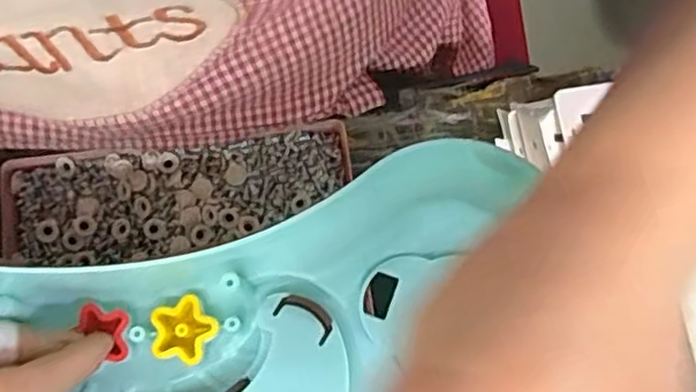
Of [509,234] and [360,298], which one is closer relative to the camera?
[509,234]

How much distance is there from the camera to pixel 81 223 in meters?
0.31

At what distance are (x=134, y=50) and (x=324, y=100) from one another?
102mm

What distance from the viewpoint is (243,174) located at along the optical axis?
12.36 inches

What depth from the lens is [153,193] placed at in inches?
12.33

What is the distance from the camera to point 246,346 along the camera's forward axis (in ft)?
0.88

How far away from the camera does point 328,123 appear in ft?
1.07

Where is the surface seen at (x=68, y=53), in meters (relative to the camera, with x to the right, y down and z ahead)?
(-0.090, -0.046, 0.216)

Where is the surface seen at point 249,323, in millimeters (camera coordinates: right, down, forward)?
(-39, 50, 267)

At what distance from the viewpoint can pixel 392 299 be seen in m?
0.26

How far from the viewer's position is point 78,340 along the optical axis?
9.77 inches

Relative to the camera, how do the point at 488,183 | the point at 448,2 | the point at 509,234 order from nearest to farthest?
the point at 509,234
the point at 488,183
the point at 448,2

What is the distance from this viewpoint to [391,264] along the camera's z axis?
0.852 feet

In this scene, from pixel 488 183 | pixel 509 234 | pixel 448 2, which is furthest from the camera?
pixel 448 2

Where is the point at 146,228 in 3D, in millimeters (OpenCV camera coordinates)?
(-93, 15, 312)

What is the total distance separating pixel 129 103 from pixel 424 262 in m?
0.13

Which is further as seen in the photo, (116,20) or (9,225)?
(9,225)

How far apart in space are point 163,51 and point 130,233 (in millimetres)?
111

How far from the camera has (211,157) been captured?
1.048 ft

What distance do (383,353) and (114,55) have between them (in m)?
0.14

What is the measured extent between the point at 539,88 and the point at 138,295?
0.715 feet

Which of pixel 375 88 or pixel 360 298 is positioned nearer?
pixel 360 298
